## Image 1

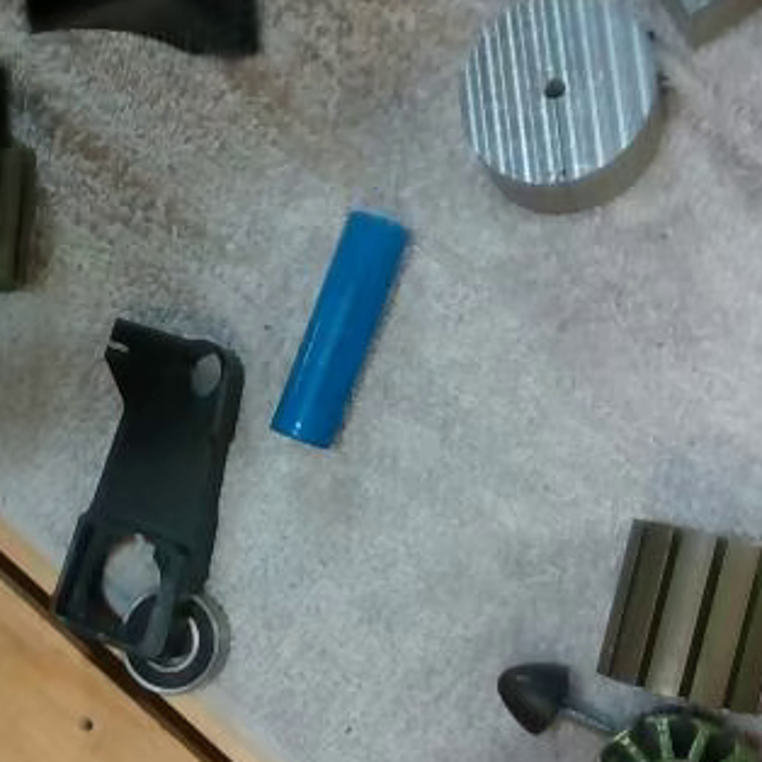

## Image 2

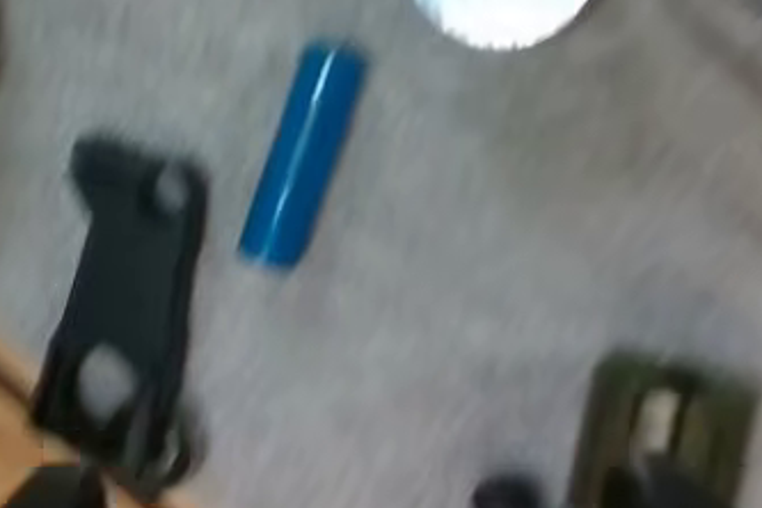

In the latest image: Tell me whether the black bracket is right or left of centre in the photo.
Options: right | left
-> left
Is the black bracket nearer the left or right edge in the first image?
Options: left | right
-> left
